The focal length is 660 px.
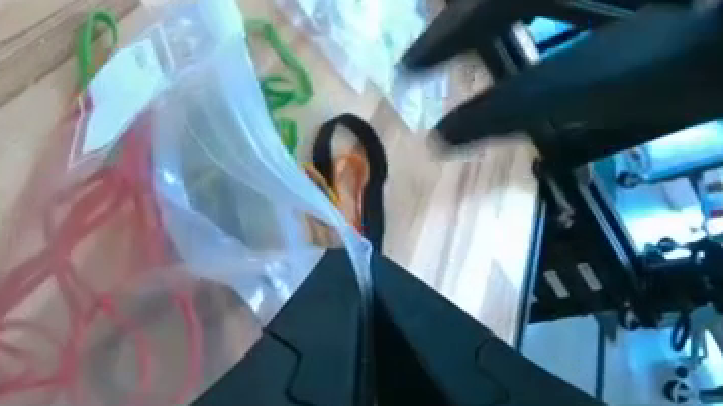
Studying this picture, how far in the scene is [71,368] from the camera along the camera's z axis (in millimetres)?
252

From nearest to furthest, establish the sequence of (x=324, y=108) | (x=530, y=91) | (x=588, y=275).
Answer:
(x=530, y=91) → (x=324, y=108) → (x=588, y=275)

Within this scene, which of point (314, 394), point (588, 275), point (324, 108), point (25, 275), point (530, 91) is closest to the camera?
point (314, 394)

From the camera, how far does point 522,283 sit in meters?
0.62

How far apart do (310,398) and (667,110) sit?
0.12m

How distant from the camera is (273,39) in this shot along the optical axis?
423 millimetres

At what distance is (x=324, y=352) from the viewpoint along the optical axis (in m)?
0.07

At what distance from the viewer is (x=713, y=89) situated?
0.15 metres

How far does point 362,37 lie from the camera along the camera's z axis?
0.52 meters

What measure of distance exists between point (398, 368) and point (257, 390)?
0.02 m

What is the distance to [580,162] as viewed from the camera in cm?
75.7

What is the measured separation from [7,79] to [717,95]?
0.26 metres

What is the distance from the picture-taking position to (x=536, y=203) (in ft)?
2.36

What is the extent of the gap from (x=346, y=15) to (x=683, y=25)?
1.233ft

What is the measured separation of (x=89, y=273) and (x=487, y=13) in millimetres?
205

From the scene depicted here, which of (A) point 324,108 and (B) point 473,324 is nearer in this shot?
(B) point 473,324

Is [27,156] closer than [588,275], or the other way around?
[27,156]

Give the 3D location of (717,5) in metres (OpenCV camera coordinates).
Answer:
(0.083, -0.046, 0.158)

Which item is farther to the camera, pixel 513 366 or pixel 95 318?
pixel 95 318

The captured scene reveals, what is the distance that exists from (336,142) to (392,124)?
0.09 metres

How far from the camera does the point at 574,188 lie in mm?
784

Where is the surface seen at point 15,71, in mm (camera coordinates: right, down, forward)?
(-150, -57, 268)

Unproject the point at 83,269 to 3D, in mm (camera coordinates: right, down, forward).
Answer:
(-118, 28, 269)
